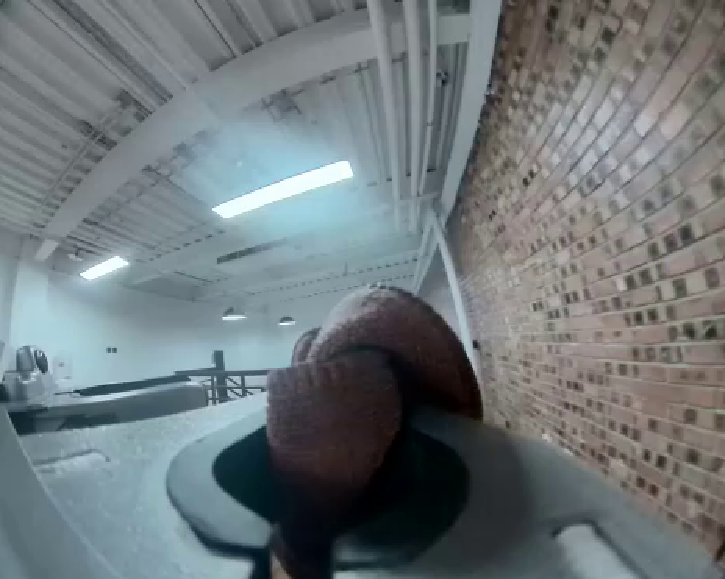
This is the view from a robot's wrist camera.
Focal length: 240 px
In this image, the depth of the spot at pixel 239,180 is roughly 2143 millimeters.
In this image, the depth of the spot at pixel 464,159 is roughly 1678 millimeters.
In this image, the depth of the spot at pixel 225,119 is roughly 1406 millimeters.
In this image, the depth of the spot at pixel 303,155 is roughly 2035 millimeters.
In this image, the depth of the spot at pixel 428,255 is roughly 4280 millimeters.
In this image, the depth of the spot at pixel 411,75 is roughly 1084 millimeters.
